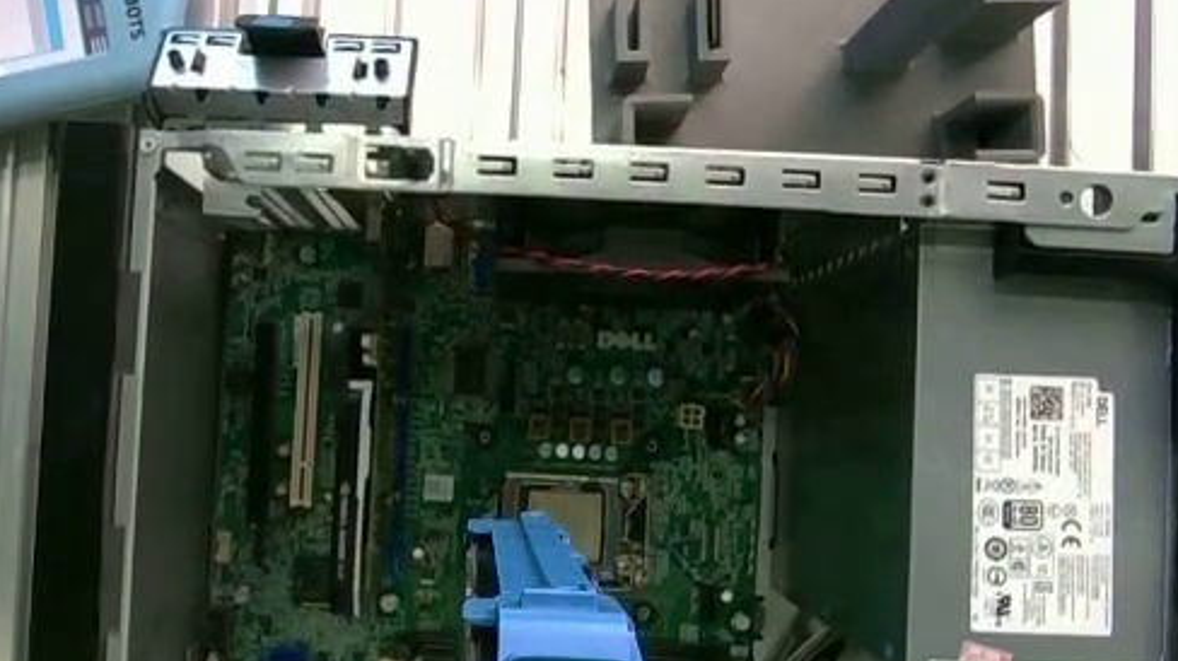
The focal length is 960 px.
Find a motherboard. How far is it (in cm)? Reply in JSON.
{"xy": [426, 379], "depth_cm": 42.8}
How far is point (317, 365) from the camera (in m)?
0.422
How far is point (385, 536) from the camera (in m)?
0.392
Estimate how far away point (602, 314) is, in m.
0.428
